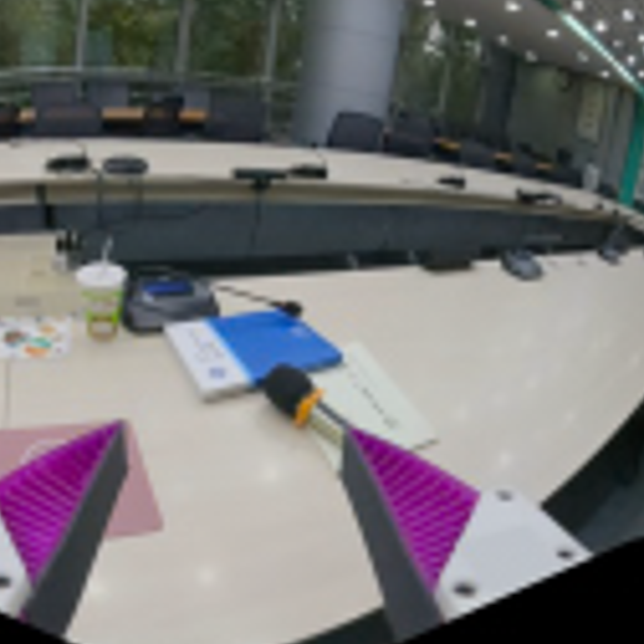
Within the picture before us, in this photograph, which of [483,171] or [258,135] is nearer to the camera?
[258,135]

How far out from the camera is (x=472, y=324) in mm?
1172

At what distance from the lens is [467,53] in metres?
7.258

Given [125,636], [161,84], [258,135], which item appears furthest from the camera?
[161,84]

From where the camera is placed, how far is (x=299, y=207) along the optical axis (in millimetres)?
2483

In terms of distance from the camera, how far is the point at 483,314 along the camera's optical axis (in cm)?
124.2

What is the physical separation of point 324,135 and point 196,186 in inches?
107.43

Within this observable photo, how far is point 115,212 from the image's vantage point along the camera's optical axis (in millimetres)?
1878

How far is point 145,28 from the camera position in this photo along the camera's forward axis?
14.036ft

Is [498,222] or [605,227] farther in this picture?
[605,227]

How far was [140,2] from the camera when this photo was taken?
404.3 cm

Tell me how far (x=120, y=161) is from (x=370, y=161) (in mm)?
1887

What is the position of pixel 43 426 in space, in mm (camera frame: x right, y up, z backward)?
(-410, -174, -572)

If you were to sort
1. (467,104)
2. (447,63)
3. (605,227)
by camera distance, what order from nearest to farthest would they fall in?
(605,227) → (447,63) → (467,104)

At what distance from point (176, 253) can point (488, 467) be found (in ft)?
6.439

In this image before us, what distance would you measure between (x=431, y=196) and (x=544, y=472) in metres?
2.202

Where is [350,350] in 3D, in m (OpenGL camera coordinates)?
(0.060, -0.059, -0.933)

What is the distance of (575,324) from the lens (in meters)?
1.324

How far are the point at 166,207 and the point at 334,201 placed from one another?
956 mm

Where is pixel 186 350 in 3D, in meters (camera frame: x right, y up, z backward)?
(-0.244, -0.054, -0.790)

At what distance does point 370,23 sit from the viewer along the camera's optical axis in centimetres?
365.5

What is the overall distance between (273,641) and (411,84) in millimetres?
7982

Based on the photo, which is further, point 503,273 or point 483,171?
point 483,171
